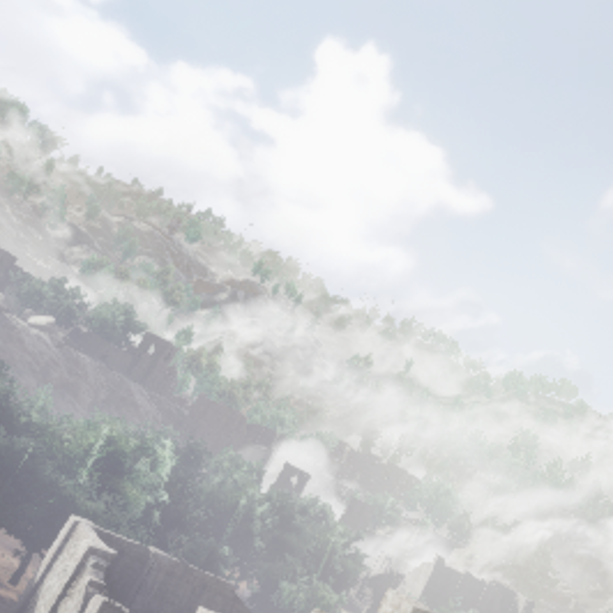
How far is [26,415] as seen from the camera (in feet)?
179

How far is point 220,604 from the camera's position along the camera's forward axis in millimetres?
48528

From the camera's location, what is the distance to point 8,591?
52.5m

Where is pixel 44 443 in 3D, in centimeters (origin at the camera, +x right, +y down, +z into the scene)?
(-1680, 928, 5436)

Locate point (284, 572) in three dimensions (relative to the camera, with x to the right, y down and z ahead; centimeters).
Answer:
(-119, 2618, 7481)

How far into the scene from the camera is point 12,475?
161 ft

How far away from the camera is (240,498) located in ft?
251

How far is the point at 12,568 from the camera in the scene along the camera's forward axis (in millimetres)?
59655

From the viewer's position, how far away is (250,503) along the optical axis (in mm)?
75414

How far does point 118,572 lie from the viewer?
151 ft

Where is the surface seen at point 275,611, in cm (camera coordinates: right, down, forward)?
(-204, 2957, 7400)

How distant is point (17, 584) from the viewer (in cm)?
5454
